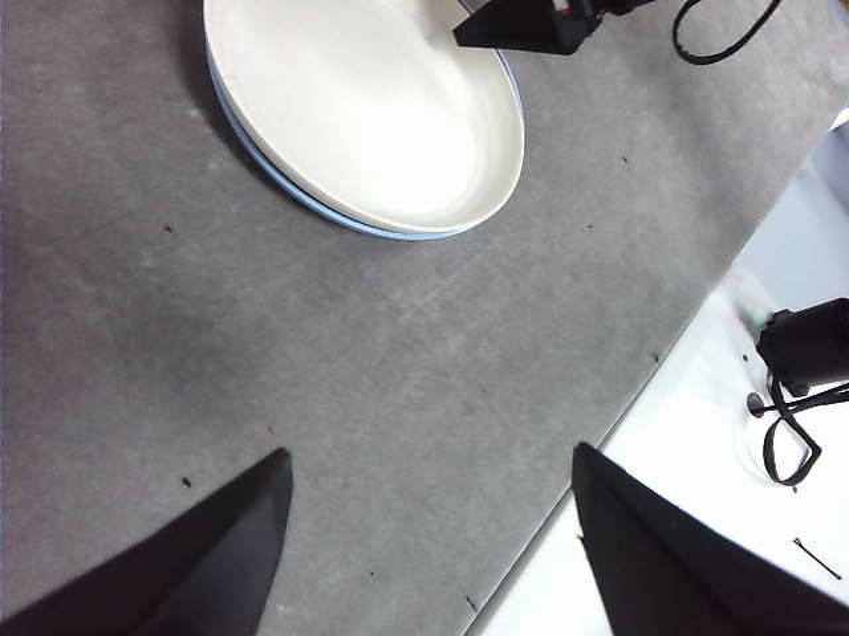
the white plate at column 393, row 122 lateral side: left
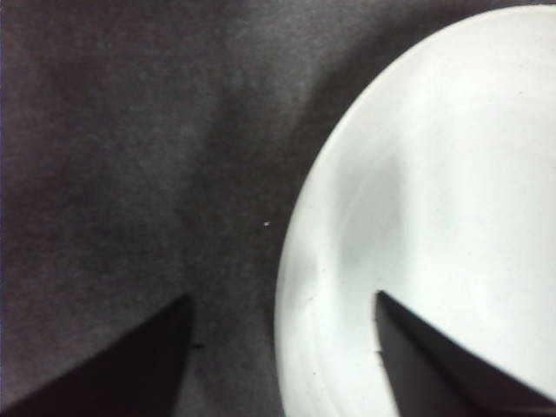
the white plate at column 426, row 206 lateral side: right
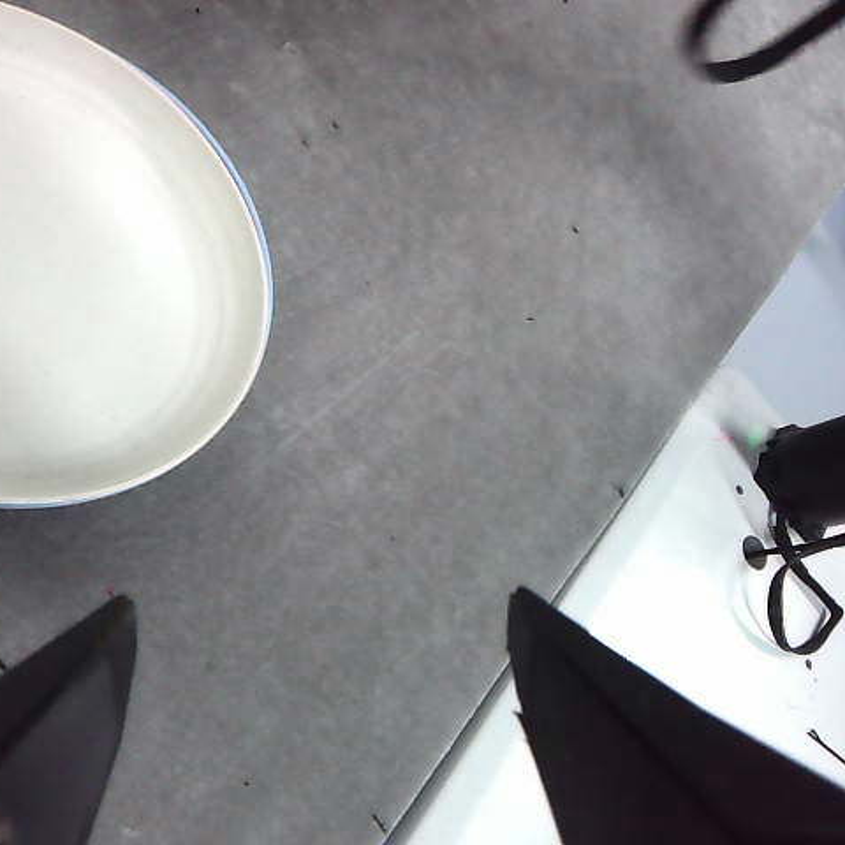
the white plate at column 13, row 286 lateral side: left
